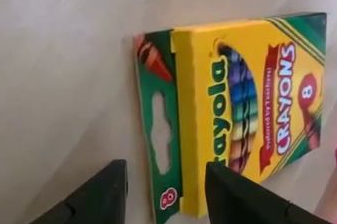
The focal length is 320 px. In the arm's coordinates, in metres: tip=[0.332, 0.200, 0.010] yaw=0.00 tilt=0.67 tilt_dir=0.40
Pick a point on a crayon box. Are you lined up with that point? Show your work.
Crayon box: pixel (255, 107)
Spot straight below the gripper: (159, 178)
Offset right in the picture ≈ 0.041 m
Offset up in the picture ≈ 0.023 m
Picture right, in the arm's axes = (cos(yaw), sin(yaw)) = (cos(0.00), sin(0.00)) = (1.000, 0.000)
Picture up, in the arm's axes = (-sin(yaw), cos(yaw)) = (0.000, 1.000)
Move = offset right * picture right + offset up * picture up = 0.041 * (1.000, 0.000) + 0.023 * (0.000, 1.000) = (0.041, 0.023) m
Target = tip + move = (0.332, 0.200) + (0.041, 0.023) = (0.373, 0.223) m
Length of the move = sqrt(0.041^2 + 0.023^2) = 0.047 m
Lined up (within 0.02 m)? 0.047 >= 0.02, so no
